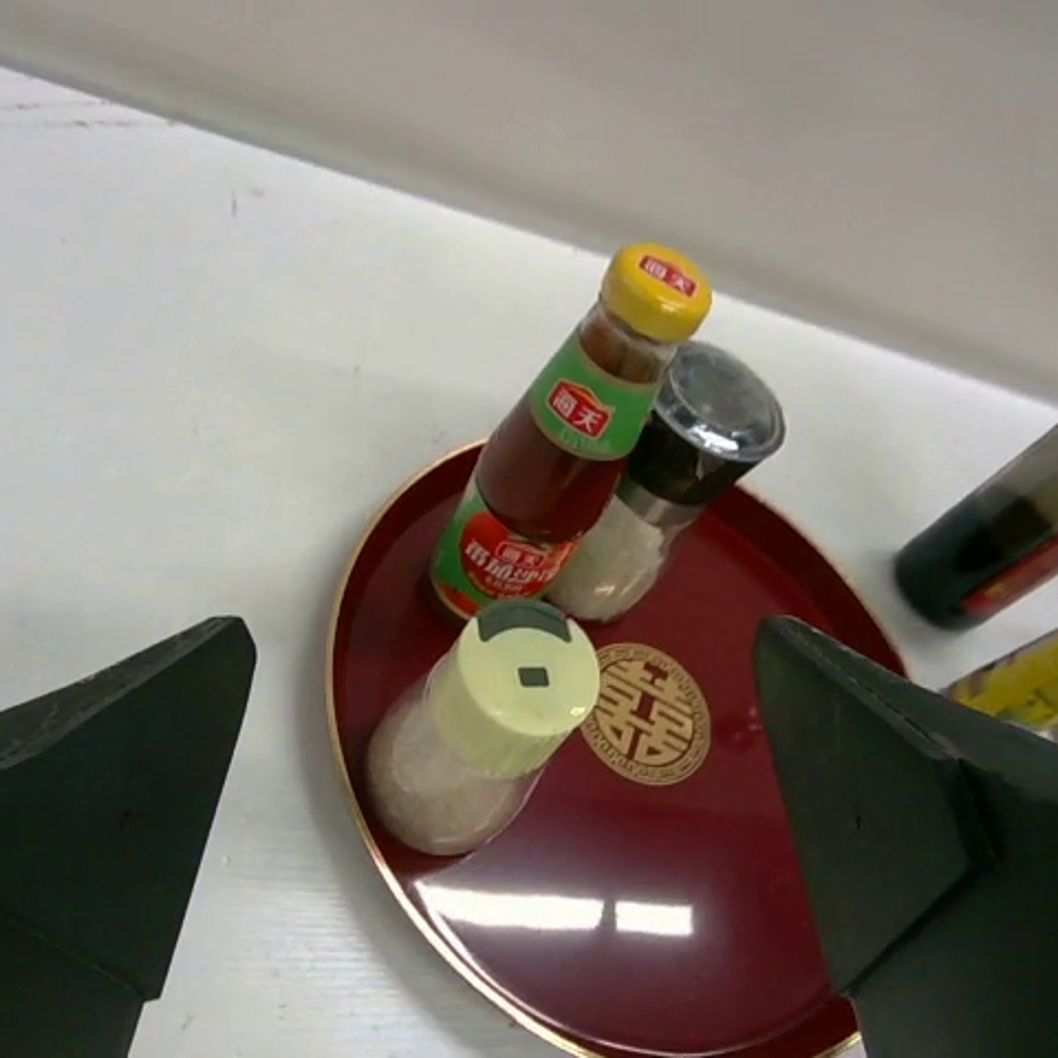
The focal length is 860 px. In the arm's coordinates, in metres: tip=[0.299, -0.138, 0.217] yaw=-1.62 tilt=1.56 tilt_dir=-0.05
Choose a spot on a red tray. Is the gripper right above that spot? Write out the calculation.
Red tray: pixel (633, 920)
Going straight down, the gripper lands at: (284, 930)
Error right in the picture ≈ 0.133 m
Error up in the picture ≈ 0.016 m
Picture right, in the arm's axes = (cos(yaw), sin(yaw)) = (cos(-1.62), sin(-1.62)) = (-0.049, -0.999)
Picture up, in the arm's axes = (-sin(yaw), cos(yaw)) = (0.999, -0.049)
Move = error right * picture right + error up * picture up = 0.133 * (-0.049, -0.999) + 0.016 * (0.999, -0.049) = (0.009, -0.134) m
New position = tip + move = (0.299, -0.138) + (0.009, -0.134) = (0.308, -0.272) m
Length of the move = sqrt(0.009^2 + (-0.134)^2) = 0.134 m
Lined up (within 0.02 m)? 0.134 >= 0.02, so no
